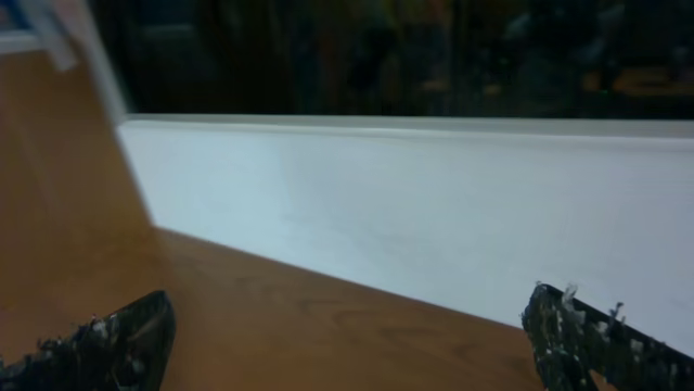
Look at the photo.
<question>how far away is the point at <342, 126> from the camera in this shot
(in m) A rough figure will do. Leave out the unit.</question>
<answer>0.68</answer>
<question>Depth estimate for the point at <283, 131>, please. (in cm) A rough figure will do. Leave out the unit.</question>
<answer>74</answer>
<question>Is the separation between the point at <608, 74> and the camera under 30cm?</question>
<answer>No.</answer>
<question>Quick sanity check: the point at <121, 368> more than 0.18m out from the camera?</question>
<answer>No.</answer>
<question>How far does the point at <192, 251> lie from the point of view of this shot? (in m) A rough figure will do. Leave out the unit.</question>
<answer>1.04</answer>
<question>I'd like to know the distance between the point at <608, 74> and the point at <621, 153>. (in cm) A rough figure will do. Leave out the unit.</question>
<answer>24</answer>
